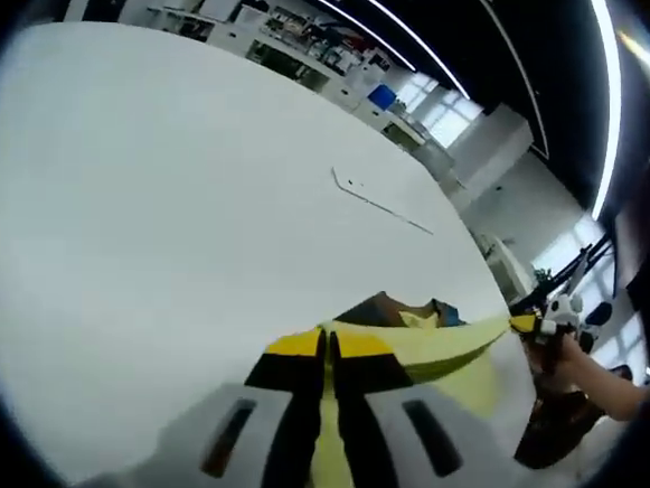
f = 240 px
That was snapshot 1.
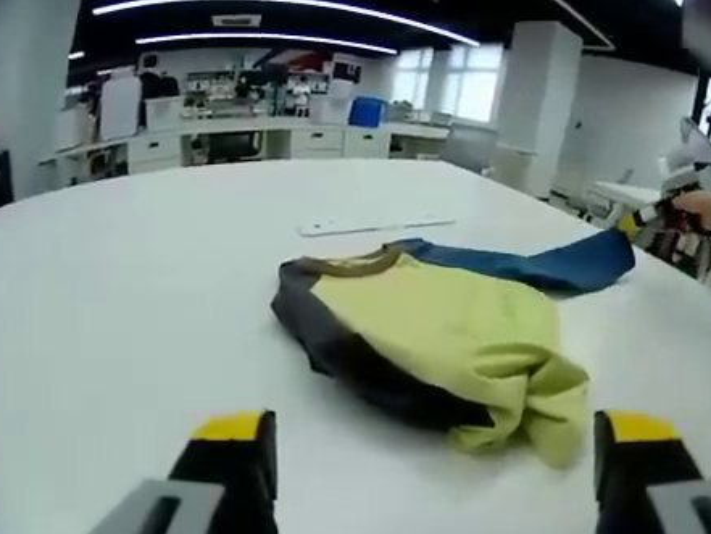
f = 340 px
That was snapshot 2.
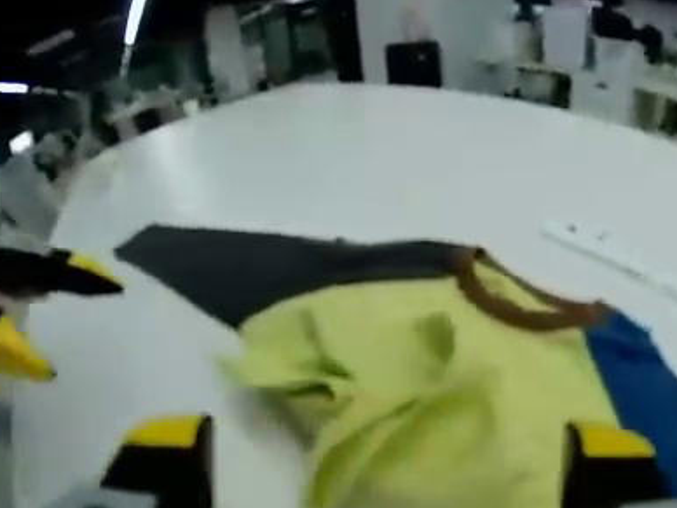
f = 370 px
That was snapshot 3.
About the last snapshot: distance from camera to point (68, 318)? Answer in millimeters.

Roughly 347 mm from the viewpoint.

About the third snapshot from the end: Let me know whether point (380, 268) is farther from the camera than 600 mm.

no

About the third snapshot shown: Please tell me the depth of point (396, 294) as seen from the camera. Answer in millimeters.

That's 298 mm.

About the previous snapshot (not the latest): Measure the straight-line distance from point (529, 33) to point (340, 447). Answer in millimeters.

Close to 5148 mm.

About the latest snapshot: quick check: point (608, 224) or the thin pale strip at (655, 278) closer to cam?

That would be the thin pale strip at (655, 278).

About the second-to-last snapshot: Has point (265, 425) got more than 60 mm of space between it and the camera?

yes

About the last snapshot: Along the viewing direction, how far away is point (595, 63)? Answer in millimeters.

Close to 1571 mm.

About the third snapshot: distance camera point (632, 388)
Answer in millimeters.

Close to 170 mm.

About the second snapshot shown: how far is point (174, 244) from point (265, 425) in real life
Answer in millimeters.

It comes to 450 mm.

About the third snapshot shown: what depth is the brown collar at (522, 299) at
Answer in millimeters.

Maybe 260 mm.

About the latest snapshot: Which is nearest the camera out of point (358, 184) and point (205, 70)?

It's point (358, 184).

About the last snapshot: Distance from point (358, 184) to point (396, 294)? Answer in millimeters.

About 251 mm, straight-line.

